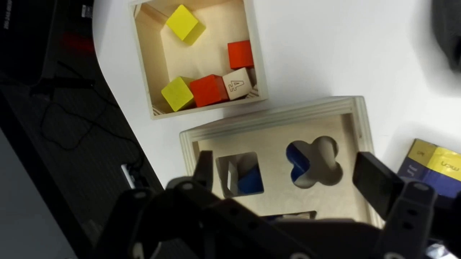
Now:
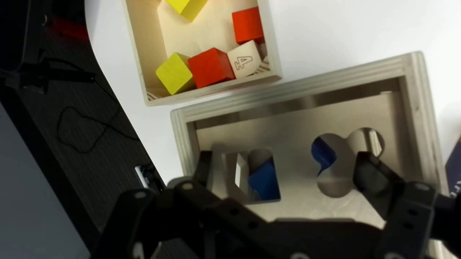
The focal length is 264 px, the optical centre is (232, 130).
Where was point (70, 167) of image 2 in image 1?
[53, 163]
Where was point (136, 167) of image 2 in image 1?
[122, 165]
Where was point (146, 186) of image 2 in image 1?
[132, 184]
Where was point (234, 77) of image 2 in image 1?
[228, 98]
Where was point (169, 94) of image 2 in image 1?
[172, 111]
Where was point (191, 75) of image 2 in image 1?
[192, 96]
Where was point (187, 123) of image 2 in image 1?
[192, 142]
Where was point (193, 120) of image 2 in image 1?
[198, 139]
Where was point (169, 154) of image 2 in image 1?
[167, 160]
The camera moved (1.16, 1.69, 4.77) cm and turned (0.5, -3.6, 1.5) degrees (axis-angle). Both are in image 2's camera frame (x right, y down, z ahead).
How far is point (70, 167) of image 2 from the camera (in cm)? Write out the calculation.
In image 1: (53, 163)
Lens distortion: small
Corrected for the turn = (53, 163) rotated by (-0.5, 3.6, -1.5) degrees = (77, 168)
Parallax in x = 77 − 70 = 7 px, too small to triangulate
Depth by eye ≈ 138.9 cm
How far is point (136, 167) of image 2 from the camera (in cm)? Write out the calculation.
In image 1: (122, 165)
Lens distortion: small
Corrected for the turn = (122, 165) rotated by (-0.5, 3.6, -1.5) degrees = (142, 169)
Parallax in x = 142 − 136 = 6 px, too small to triangulate
Depth by eye ≈ 125.6 cm
